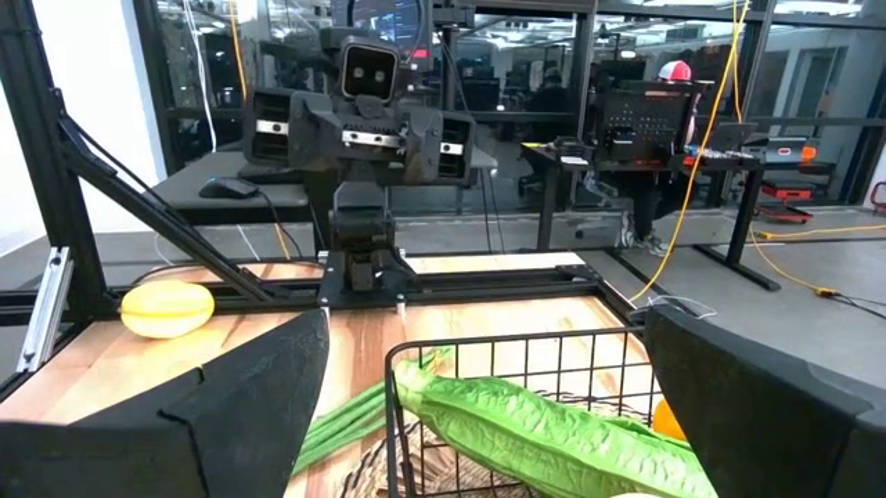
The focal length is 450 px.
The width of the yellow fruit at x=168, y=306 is 7.0 cm.
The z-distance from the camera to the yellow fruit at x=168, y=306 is 53.8 cm.
